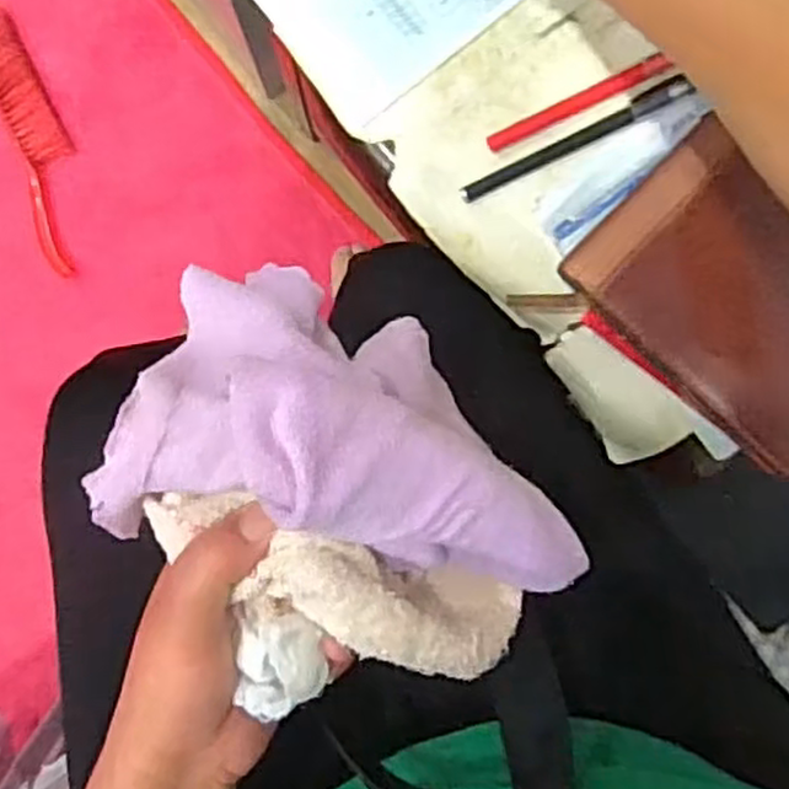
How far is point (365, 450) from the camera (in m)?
0.28
